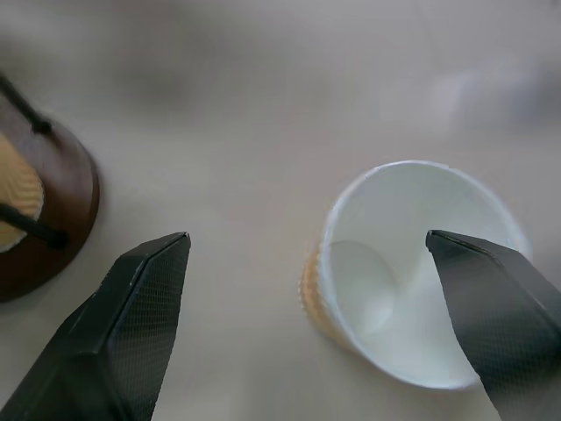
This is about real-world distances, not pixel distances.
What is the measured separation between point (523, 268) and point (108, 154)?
20.3 cm

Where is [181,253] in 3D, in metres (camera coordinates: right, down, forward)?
(-0.026, 0.012, 0.093)

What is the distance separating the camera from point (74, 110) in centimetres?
20.5

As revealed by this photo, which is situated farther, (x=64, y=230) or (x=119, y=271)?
(x=64, y=230)

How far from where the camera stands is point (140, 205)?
0.195 m

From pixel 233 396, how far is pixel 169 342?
0.106m

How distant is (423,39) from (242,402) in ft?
0.959

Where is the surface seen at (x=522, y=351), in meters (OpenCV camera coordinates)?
(0.046, 0.026, 0.064)

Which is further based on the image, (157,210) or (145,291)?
(157,210)

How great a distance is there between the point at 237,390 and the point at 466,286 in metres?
0.129

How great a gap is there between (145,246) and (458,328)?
0.257 feet

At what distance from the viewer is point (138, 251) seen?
79mm

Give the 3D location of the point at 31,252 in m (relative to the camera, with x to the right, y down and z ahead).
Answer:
(-0.120, 0.021, 0.168)

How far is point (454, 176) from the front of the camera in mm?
137

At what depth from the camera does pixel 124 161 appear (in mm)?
201

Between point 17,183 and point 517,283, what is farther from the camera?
point 17,183

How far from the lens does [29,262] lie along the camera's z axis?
166 millimetres

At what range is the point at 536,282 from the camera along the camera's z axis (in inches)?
2.63

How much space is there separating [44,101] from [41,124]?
2.7 cm

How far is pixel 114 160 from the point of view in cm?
20.0

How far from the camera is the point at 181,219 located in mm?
195
